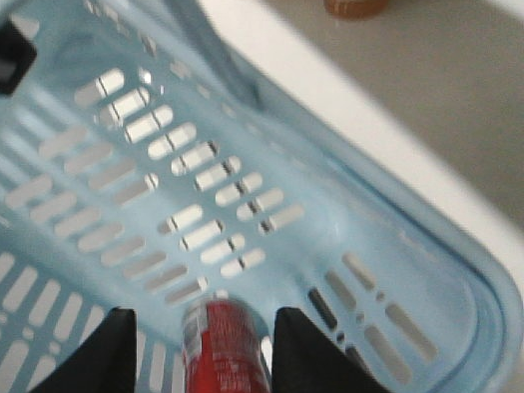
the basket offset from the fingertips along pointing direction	0.23 m
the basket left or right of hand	left
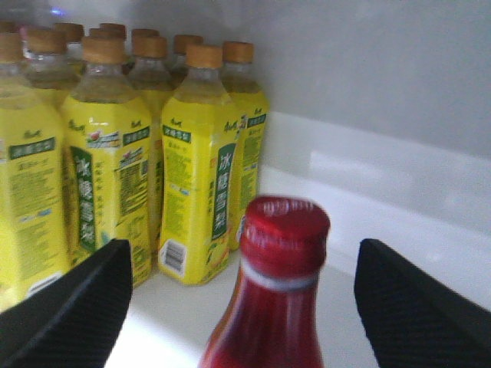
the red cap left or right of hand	right
